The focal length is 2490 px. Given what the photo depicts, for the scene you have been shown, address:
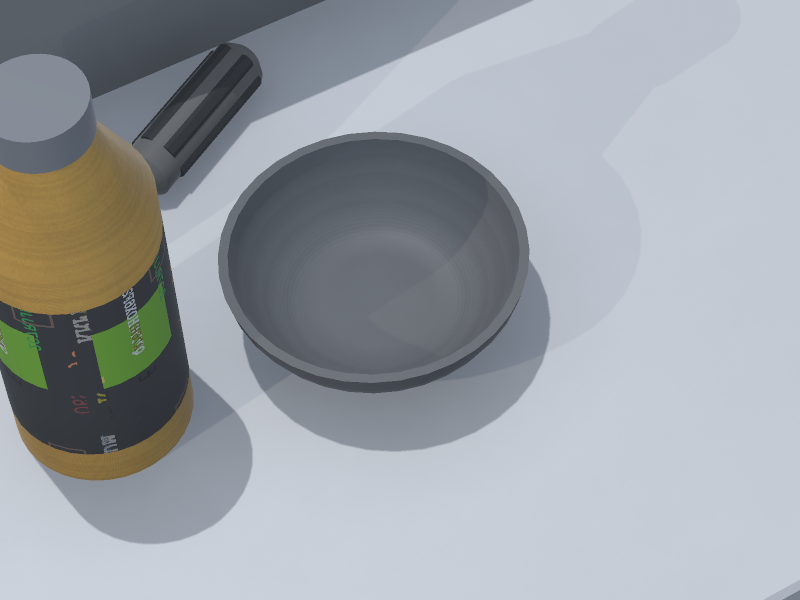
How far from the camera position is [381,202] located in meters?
0.795

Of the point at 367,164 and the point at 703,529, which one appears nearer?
the point at 703,529

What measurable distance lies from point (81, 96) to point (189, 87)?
6.61 inches

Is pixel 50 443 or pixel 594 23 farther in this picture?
pixel 594 23

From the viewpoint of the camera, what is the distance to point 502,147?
32.26 inches

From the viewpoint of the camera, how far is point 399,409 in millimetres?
761

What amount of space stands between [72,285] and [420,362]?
5.34 inches

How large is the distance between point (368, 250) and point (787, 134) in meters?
0.145

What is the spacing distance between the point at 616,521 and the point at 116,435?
14.9 centimetres

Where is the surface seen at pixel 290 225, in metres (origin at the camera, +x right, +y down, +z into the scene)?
(-0.035, -0.024, 0.789)

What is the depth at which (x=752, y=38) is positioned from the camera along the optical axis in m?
0.843

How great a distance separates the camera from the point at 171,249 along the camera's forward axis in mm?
799

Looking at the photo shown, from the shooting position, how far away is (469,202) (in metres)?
0.785

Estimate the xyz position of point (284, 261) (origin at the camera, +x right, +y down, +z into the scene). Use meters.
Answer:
(-0.036, -0.012, 0.786)

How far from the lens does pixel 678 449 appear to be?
0.750 metres

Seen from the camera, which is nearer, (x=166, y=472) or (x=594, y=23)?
(x=166, y=472)

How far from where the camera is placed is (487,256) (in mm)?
779
